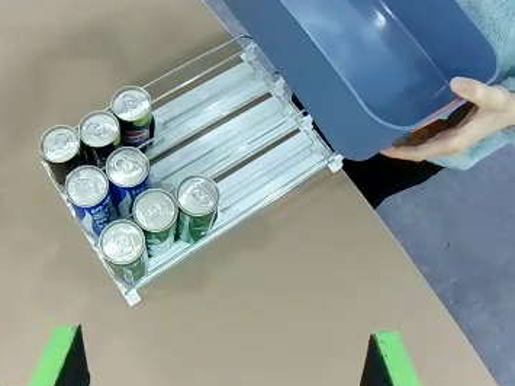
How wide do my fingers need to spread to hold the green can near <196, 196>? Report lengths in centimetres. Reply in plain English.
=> Probably around 4.3 centimeters.
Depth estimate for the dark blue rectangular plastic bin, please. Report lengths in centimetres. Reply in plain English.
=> It's about 58.9 centimeters away.
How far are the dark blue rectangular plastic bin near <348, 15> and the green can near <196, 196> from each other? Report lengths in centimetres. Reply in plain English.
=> Close to 28.5 centimeters.
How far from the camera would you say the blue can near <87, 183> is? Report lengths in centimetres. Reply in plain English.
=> Its depth is about 59.4 centimeters.
